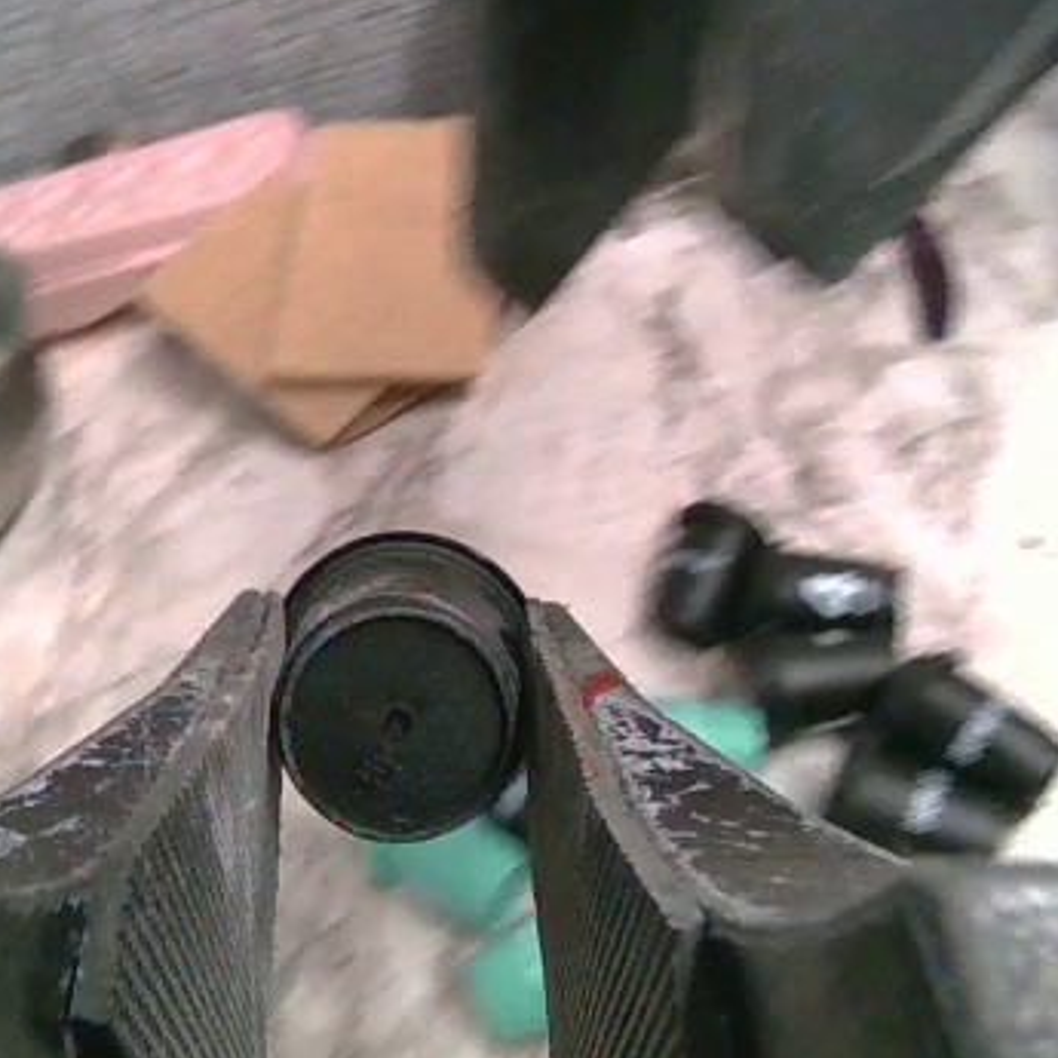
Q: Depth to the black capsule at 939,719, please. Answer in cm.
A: 31.9
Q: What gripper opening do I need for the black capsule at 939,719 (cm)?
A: 2.3
